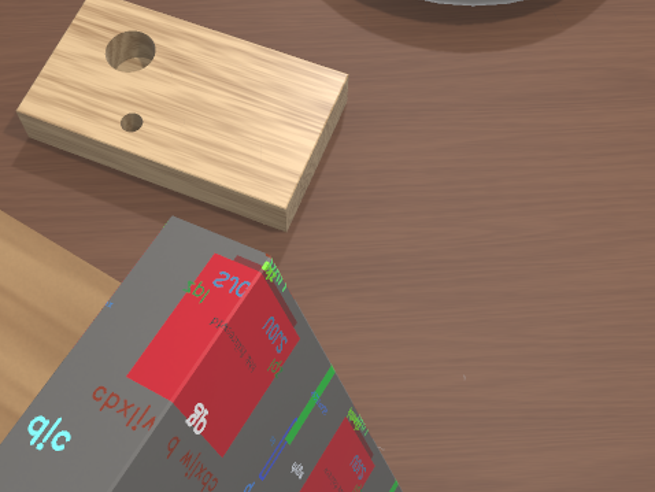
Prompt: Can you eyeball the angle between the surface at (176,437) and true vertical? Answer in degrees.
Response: Approx. 19°

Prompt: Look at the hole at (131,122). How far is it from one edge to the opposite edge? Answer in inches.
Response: Approx. 0.4 inches

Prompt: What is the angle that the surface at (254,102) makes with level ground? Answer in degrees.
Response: Approx. 0°

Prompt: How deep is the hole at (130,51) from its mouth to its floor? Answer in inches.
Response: Approx. 0.8 inches

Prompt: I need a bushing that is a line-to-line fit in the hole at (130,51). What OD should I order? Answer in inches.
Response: Approx. 0.9 inches

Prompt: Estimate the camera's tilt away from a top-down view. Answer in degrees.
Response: Approx. 25°

